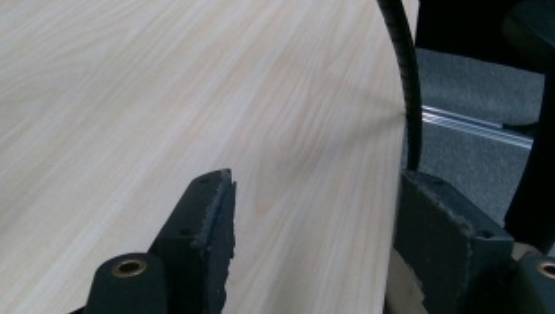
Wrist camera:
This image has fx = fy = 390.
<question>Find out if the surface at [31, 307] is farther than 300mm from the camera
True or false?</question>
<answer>false</answer>
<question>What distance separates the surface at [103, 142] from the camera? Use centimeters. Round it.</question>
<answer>23</answer>
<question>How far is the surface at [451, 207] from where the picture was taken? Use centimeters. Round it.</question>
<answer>8</answer>
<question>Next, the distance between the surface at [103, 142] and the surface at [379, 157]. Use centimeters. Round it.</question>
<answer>17</answer>
